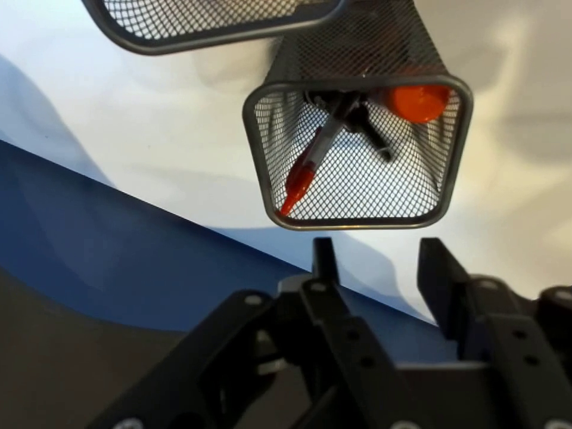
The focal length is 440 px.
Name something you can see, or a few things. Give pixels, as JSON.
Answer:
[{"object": "red-tipped pen", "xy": [308, 161]}]

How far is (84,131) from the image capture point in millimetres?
367

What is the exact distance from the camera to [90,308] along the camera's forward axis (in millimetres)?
351

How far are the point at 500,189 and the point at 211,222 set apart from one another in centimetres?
27.1

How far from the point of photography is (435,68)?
18.4 cm

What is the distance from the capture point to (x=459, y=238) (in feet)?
1.39

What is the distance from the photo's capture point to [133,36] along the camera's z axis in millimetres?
166

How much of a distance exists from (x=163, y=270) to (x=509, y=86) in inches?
12.55

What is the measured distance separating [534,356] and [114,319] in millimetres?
331

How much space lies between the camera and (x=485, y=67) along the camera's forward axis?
0.29 m

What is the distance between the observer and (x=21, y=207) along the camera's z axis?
369 mm

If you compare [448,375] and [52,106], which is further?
[52,106]

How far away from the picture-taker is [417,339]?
0.53 metres

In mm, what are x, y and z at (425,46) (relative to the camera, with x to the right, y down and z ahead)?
(66, -79, 205)

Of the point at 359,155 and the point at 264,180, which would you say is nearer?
the point at 264,180

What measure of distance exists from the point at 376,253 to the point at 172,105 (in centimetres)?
25.1

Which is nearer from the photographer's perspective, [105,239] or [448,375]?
[448,375]

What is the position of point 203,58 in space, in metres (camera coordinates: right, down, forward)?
(-0.057, -0.108, 0.304)
